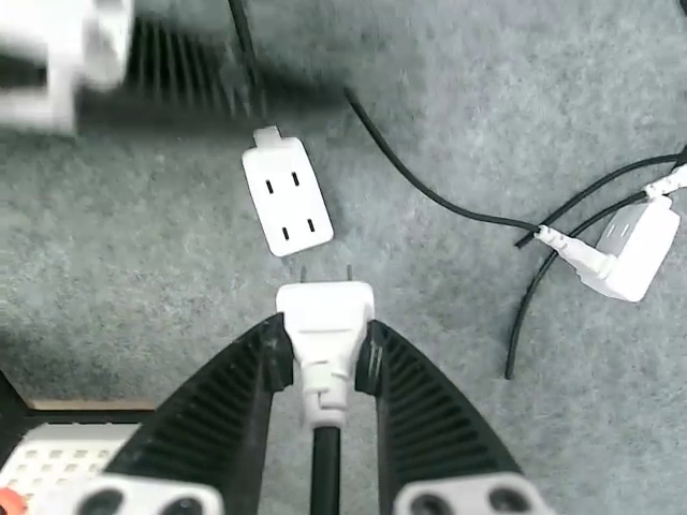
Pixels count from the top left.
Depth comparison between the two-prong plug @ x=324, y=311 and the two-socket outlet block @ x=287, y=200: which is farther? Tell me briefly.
Farther: the two-socket outlet block
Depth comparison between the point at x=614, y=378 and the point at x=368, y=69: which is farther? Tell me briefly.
Farther: the point at x=614, y=378
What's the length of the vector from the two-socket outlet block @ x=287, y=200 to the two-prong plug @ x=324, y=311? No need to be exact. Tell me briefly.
Just about 4 inches.
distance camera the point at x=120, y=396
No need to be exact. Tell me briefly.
Roughly 10 inches from the viewpoint.
